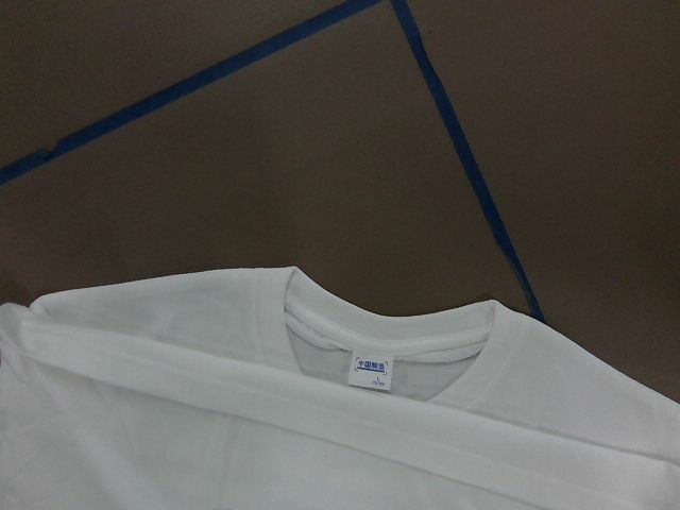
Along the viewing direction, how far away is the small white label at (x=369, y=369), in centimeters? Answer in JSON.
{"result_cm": 35}

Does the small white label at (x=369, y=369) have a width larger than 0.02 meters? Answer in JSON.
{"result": true}

